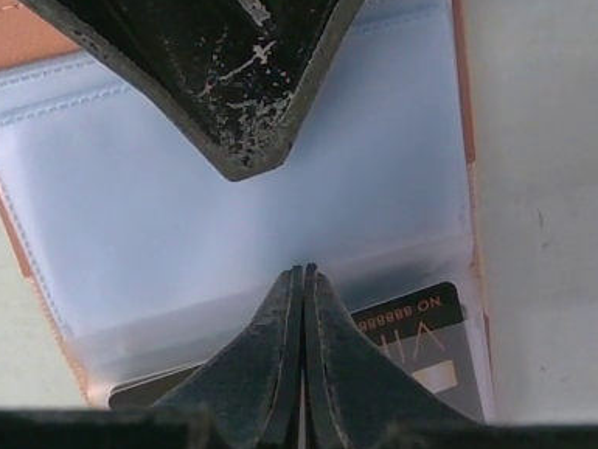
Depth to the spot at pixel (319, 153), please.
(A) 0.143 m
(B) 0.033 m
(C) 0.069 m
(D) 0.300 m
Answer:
A
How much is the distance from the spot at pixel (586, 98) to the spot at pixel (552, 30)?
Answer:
0.020 m
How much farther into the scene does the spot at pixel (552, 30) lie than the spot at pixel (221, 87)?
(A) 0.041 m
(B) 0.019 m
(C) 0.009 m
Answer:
A
